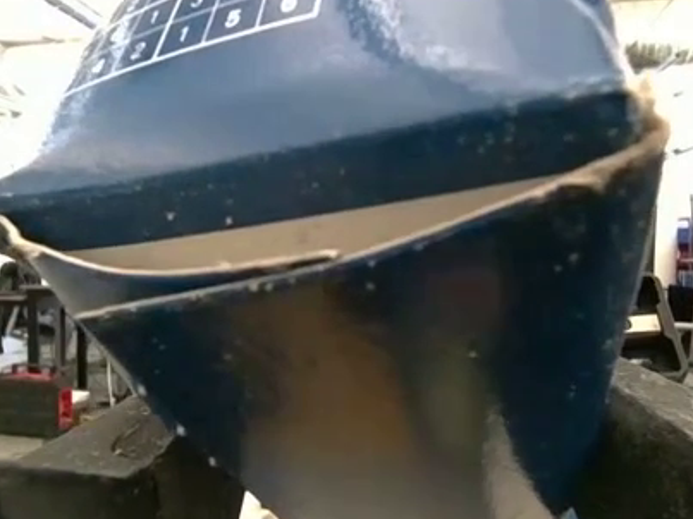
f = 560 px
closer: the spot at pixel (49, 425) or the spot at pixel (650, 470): the spot at pixel (650, 470)
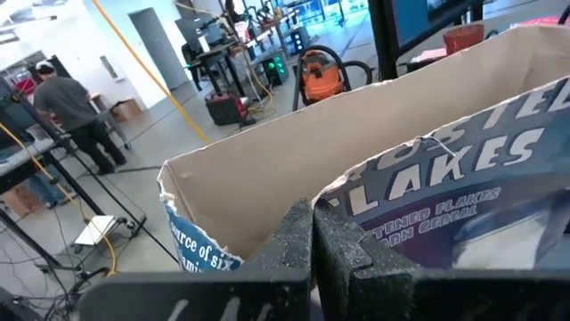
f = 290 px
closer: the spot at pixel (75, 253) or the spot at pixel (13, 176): the spot at pixel (13, 176)
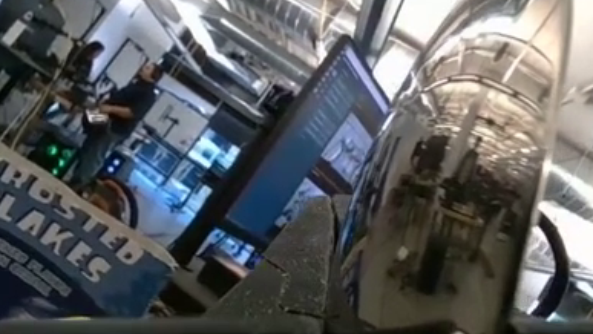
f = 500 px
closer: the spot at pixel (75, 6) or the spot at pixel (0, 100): the spot at pixel (0, 100)
